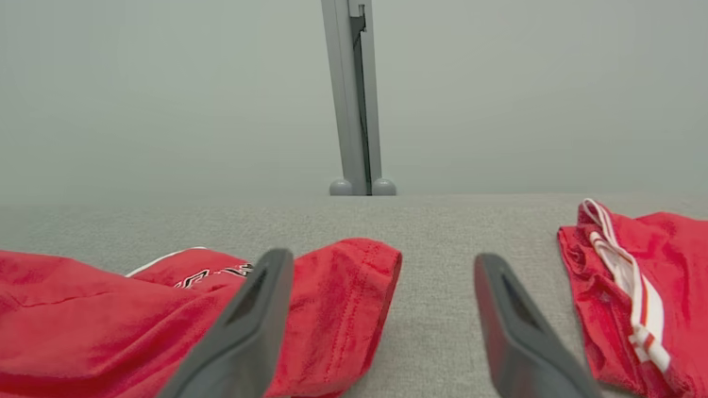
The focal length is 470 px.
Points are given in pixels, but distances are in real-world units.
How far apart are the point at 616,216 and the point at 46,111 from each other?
0.873m

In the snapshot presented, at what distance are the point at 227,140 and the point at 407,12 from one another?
0.344 meters

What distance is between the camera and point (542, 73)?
643 millimetres

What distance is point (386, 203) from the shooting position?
44.8cm

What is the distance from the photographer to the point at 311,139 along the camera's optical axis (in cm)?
74.7

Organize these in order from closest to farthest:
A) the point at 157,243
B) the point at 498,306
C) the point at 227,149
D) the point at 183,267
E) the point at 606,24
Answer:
the point at 498,306
the point at 183,267
the point at 157,243
the point at 606,24
the point at 227,149

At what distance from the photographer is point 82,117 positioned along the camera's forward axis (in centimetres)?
80.6

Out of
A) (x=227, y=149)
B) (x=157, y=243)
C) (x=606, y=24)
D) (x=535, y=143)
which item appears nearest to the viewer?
(x=157, y=243)

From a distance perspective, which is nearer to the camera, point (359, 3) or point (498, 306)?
point (498, 306)

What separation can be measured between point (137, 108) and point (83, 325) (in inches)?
24.07

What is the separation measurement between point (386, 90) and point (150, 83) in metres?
0.369

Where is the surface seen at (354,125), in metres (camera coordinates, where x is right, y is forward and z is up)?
(0.000, 0.732, 0.114)

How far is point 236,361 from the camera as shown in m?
0.076

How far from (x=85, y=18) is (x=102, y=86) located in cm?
10.0

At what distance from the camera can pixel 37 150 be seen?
2.803ft

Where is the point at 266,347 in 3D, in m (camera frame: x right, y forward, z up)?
(-0.016, 0.084, -0.027)

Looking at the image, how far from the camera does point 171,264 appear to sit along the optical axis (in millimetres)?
299

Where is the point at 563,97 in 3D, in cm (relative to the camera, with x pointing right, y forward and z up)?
(29.7, 65.3, 14.6)

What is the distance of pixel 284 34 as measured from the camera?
0.685m

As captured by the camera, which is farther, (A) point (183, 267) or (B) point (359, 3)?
(B) point (359, 3)

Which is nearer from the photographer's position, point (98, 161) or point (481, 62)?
point (481, 62)

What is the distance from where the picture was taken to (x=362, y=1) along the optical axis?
2.132 feet

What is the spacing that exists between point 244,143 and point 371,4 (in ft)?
0.963
